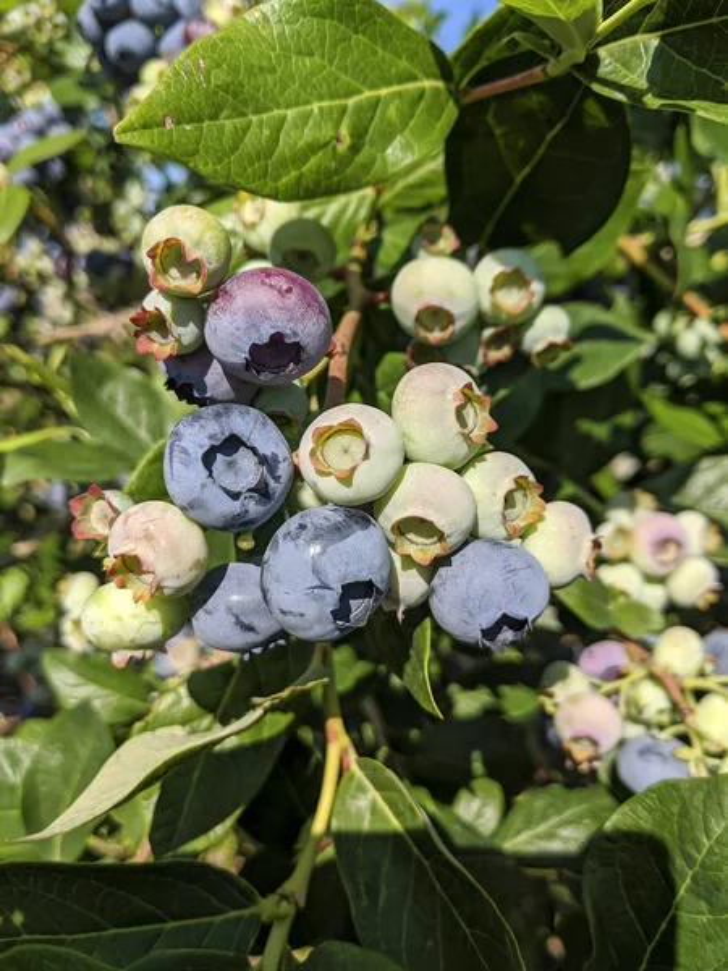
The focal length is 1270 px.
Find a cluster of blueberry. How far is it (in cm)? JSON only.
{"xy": [343, 458], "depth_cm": 14.7}
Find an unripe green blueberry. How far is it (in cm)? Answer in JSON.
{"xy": [440, 415], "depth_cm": 15.2}
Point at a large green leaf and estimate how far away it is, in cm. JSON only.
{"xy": [154, 763], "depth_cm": 15.4}
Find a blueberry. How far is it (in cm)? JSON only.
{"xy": [325, 572], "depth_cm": 14.3}
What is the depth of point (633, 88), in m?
0.161
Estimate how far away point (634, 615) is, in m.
0.227
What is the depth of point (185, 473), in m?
0.150
